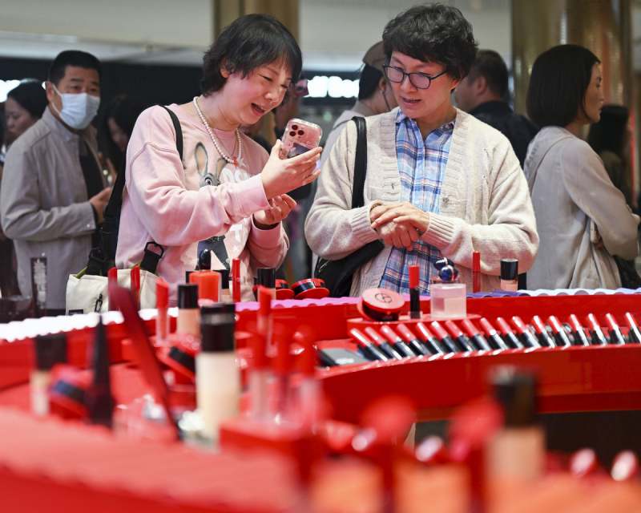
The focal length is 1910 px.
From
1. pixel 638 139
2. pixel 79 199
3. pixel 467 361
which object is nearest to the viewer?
pixel 467 361

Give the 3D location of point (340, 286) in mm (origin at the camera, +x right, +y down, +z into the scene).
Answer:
(64, 98, 6208)

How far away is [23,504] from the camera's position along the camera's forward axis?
2.24m

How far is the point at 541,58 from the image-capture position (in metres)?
8.13

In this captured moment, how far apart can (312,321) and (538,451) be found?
2.99m

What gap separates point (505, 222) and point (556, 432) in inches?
53.8

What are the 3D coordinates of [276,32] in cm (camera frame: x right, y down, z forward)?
(-13, -66, 560)

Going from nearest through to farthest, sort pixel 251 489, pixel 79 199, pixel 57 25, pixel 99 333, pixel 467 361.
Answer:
pixel 251 489 → pixel 99 333 → pixel 467 361 → pixel 79 199 → pixel 57 25

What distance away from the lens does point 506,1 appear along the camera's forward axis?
1776 cm

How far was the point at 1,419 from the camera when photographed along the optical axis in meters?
2.60

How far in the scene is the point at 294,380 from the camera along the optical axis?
3493 mm

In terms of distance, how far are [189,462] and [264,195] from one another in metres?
3.13

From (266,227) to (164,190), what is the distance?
1.93 ft

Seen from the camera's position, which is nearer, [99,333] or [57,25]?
[99,333]

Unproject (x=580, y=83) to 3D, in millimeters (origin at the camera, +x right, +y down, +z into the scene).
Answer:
(1084, -720, 7953)

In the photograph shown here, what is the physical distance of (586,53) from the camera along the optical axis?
26.3 feet

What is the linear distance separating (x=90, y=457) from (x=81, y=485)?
126mm

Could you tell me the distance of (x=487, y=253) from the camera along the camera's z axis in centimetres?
600

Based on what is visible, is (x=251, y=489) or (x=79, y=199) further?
(x=79, y=199)

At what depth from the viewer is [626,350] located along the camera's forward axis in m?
4.80

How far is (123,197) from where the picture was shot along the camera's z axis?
5600 mm

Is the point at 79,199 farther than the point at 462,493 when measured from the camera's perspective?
Yes

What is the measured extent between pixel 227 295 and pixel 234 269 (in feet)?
0.68
